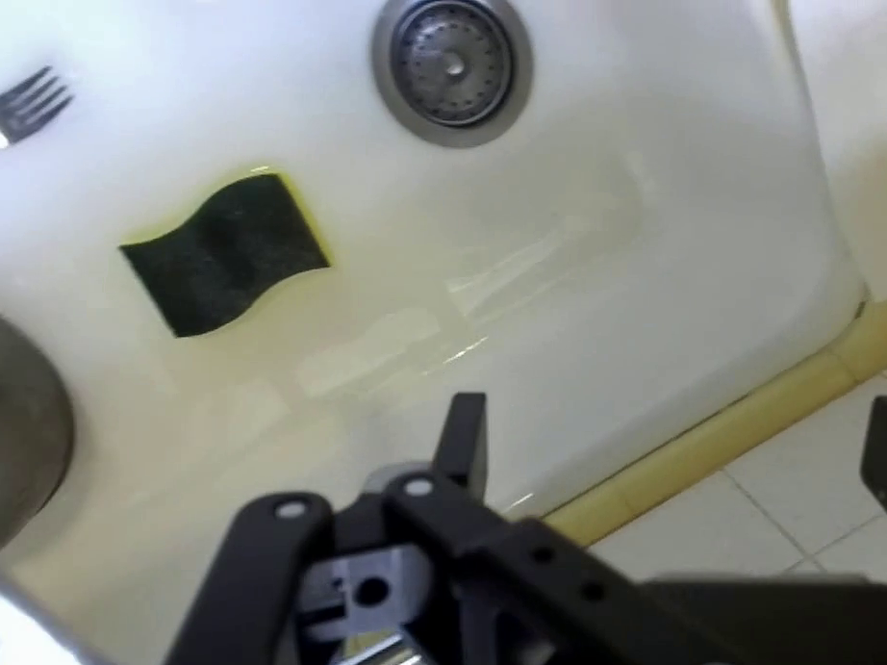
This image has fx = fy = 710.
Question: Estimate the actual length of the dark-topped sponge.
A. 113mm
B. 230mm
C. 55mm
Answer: A

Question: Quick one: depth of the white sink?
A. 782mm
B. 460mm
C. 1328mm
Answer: B

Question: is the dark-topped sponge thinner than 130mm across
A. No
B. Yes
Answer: B

